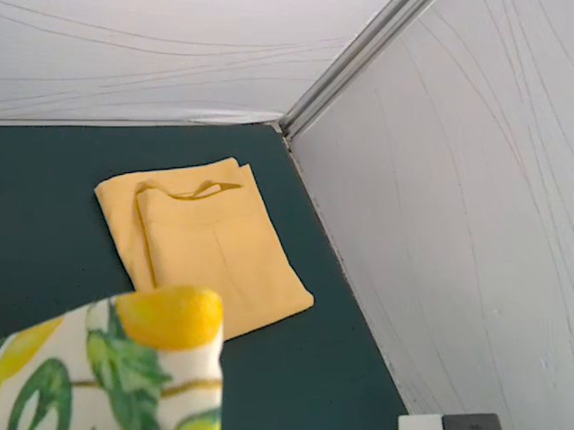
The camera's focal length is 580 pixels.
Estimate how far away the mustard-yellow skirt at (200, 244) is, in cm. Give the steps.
Real size ≈ 21.6 cm
Edge pixels: (165, 171), (244, 334)
Apparent size = √((244 - 165)² + (334 - 171)²) = 181 px
Depth = focal length × real size / apparent size = 580 × 21.6 / 181 = 69.2 cm
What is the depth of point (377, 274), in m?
0.831
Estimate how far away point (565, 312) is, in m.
0.642
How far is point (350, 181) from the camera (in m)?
0.862
